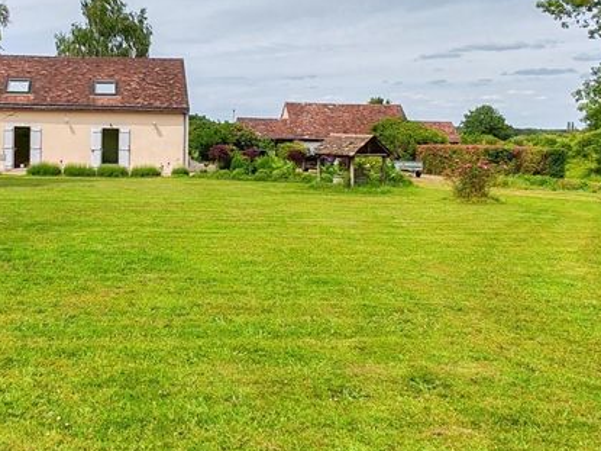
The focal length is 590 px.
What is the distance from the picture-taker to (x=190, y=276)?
5196 millimetres

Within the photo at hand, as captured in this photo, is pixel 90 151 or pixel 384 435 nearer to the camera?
pixel 384 435

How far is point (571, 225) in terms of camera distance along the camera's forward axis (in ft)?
34.9

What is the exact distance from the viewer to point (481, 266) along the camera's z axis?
666 cm

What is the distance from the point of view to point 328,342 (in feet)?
12.8

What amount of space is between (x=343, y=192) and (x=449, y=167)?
8.55 m

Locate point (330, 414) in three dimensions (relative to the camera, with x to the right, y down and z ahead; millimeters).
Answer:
(85, 844, 2962)

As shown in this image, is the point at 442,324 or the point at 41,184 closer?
the point at 442,324

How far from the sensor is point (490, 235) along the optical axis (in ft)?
29.1

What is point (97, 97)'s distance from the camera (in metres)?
20.8

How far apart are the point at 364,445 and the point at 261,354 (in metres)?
1.02

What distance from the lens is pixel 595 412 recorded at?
3324mm

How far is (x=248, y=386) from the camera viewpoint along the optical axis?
315 centimetres

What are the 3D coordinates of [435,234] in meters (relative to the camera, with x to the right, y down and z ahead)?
(1.67, 0.04, 8.67)

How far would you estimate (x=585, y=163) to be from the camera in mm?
23936

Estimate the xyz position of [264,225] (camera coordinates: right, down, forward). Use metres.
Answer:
(-0.63, -0.05, 8.58)

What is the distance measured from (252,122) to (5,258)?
3749cm

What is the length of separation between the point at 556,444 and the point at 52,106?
66.2 feet

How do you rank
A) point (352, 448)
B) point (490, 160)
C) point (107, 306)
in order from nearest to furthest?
point (352, 448) → point (107, 306) → point (490, 160)

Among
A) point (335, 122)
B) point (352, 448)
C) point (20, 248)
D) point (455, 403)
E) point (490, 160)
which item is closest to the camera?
point (352, 448)

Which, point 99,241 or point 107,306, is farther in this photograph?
point 99,241

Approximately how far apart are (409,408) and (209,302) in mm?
1844

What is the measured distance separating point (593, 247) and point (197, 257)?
203 inches
